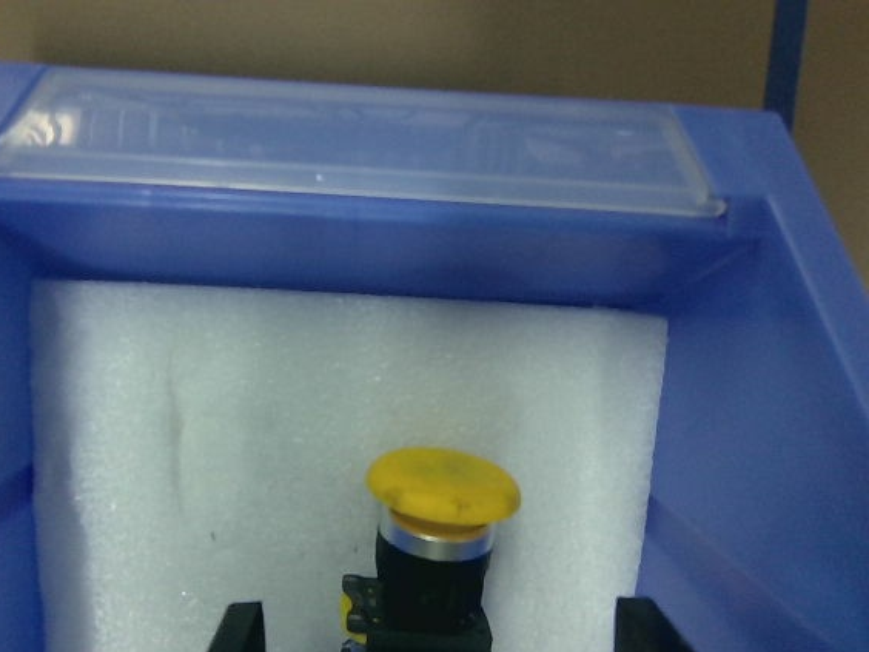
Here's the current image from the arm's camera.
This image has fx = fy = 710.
Operator: Which vertical edge of the frame is the closest one to the bin near 675,211, left or right?
A: right B: left
Robot: A
Operator: Where should a text box go to avoid covering the bin near 675,211, left or right?
A: right B: left
Robot: B
